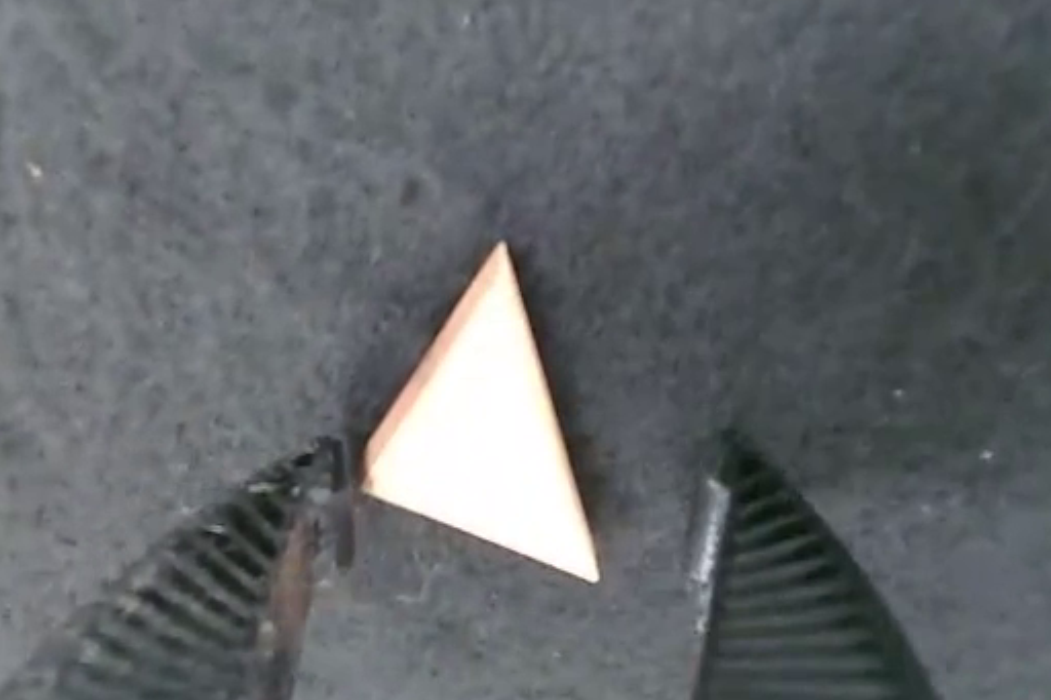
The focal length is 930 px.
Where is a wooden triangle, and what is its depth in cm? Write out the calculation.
Position in the image: (469, 450)
Endpoints: (365, 464), (553, 410)
Size in pixels = sqrt((553 - 365)**2 + (464 - 410)**2) = 196 px
True size ~ 2.4 cm
Distance = focal length * true size / size in pixels = 930 * 2.4 / 196 = 11.4 cm
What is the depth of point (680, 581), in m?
0.132
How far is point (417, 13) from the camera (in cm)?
8.9
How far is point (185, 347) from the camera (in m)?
0.115
